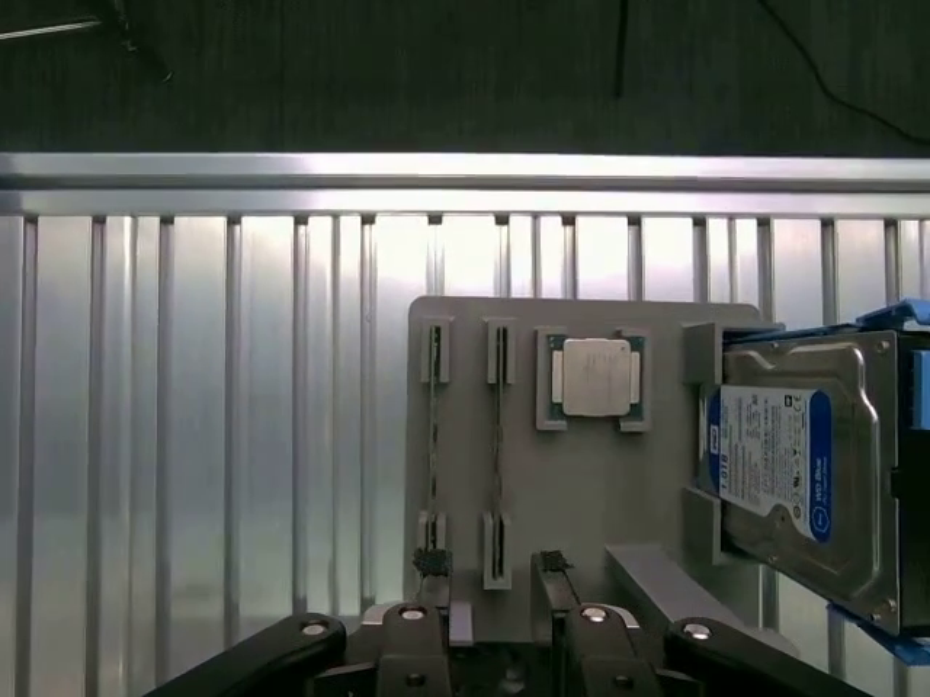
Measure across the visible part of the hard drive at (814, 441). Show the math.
Actual size ≈ 10.2 cm
Edge pixels: (814, 333), (814, 591)
Size in the image = 591 - 333 = 258 px
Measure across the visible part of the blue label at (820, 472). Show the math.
Actual size ≈ 5.7 cm
Edge pixels: (820, 392), (820, 540)
Size in the image = 540 - 392 = 148 px
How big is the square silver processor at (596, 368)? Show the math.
Actual size ≈ 4.3 cm
Edge pixels: (596, 339), (596, 416)
Size in the image = 416 - 339 = 77 px
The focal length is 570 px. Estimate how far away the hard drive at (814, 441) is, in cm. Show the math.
Depth = focal length * actual size / size in the image = 570 * 10.2 / 258 = 22.5 cm
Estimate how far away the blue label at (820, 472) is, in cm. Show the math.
Depth = focal length * actual size / size in the image = 570 * 5.7 / 148 = 22.0 cm
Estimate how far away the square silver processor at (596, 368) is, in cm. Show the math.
Depth = focal length * actual size / size in the image = 570 * 4.3 / 77 = 31.8 cm
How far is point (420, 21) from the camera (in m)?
1.20
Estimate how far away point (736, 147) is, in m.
1.20
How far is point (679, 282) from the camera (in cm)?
34.1
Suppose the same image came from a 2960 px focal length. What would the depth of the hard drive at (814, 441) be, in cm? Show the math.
Depth = focal length * actual size / size in the image = 2960 * 10.2 / 258 = 117.0 cm
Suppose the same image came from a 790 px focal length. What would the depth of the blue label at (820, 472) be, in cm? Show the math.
Depth = focal length * actual size / size in the image = 790 * 5.7 / 148 = 30.4 cm
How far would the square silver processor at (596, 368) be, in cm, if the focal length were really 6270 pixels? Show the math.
Depth = focal length * actual size / size in the image = 6270 * 4.3 / 77 = 350.1 cm
